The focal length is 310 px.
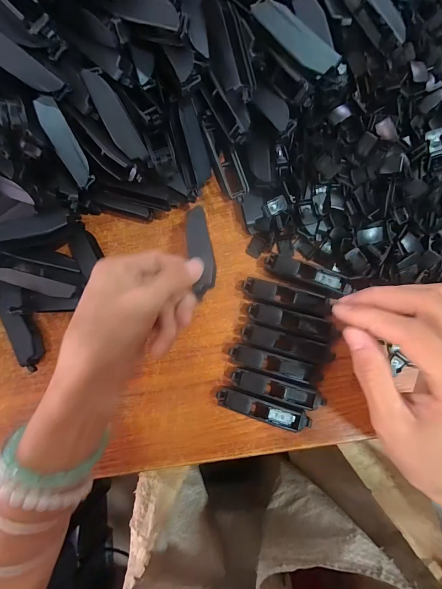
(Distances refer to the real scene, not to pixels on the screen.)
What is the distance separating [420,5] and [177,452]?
409 millimetres

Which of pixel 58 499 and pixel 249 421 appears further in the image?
pixel 249 421

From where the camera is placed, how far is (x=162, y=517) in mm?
299

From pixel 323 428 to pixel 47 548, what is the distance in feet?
0.689

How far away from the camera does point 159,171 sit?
9.59 inches

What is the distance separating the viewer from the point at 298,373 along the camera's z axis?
0.245 m

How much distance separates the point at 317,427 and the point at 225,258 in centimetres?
16.0

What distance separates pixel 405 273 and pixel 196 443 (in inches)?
8.50

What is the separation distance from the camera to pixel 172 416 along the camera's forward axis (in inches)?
10.52

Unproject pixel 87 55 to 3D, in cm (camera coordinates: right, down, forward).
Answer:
(-9.7, -17.3, 22.7)

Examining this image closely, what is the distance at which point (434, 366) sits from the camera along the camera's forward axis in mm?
151

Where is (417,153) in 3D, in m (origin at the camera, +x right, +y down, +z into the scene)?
(0.151, -0.108, 0.241)

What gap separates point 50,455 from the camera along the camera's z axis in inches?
7.28

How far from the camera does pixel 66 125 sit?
9.52 inches

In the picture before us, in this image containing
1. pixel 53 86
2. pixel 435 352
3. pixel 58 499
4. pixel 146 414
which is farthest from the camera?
pixel 146 414

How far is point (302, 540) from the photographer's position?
0.310 metres

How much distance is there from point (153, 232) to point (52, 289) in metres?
0.102

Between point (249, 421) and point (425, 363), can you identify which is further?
point (249, 421)

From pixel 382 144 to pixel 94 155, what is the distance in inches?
8.81

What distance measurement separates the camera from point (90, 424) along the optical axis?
0.200 metres

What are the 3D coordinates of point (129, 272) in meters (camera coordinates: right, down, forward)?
(-0.063, -0.015, 0.218)

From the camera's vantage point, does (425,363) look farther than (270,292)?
No

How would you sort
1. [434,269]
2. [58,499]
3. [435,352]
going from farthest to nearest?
[434,269]
[58,499]
[435,352]
